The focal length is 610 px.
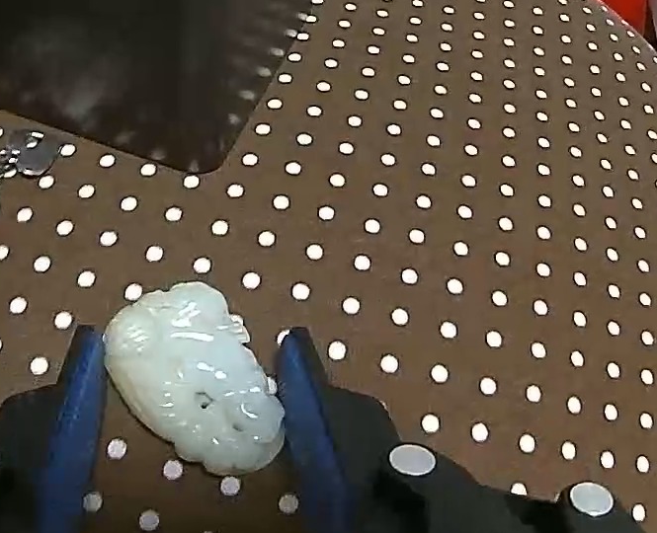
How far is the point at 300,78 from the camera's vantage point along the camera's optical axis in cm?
18.1

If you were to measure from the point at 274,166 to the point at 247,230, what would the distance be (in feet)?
0.07

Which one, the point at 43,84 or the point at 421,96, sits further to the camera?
the point at 421,96

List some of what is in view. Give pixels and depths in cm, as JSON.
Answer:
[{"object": "polka-dot table", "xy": [439, 194], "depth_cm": 16.3}]

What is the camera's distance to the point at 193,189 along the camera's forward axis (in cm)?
15.1

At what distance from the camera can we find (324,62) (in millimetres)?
186

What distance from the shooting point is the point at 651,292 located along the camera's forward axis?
0.16 meters

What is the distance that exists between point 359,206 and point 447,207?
2.5 cm

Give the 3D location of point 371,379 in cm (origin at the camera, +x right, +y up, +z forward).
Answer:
(1.0, -2.4, 13.1)

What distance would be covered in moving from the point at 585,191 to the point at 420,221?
5.8 cm

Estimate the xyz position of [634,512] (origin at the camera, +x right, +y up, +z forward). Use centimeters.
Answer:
(7.6, -5.9, 12.4)

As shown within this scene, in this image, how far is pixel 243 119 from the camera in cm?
16.2

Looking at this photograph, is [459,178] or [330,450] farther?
[459,178]

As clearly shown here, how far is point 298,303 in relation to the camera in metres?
0.14

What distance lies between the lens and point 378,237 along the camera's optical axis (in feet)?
0.50

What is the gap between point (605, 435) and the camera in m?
0.13

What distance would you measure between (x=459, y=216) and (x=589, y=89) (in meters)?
0.09
